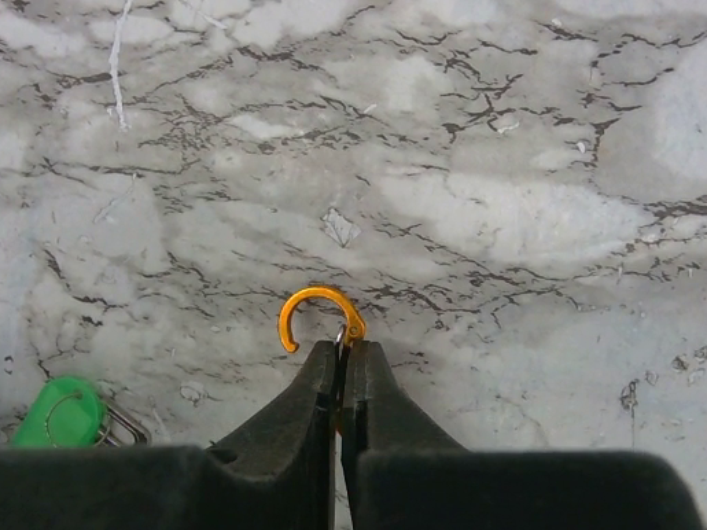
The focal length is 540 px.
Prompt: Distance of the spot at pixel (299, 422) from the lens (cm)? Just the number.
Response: 8.8

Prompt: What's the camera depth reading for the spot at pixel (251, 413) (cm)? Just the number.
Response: 16.6

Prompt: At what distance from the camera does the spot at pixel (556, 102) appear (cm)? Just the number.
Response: 15.2

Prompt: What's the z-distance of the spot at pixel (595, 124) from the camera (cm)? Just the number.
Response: 15.1

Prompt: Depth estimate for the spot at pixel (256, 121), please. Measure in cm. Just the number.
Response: 16.1

